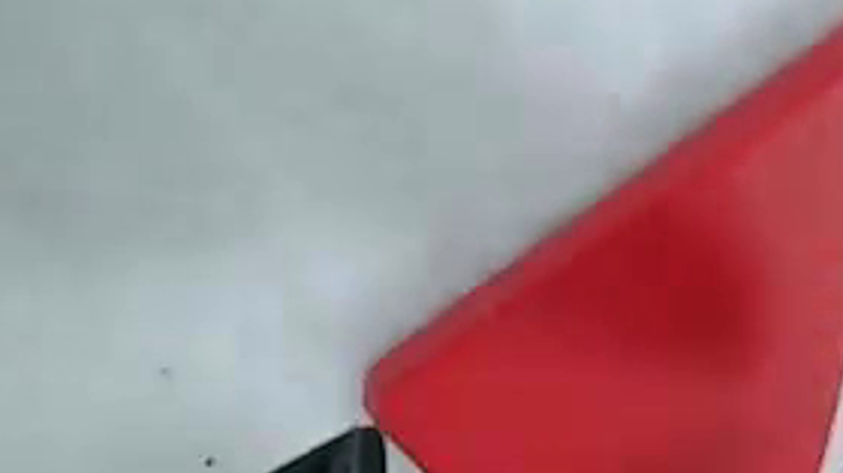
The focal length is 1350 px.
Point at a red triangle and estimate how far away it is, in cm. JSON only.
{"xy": [618, 405], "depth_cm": 14.4}
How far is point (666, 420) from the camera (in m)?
0.145
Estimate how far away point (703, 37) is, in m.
0.131
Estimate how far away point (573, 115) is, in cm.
13.6
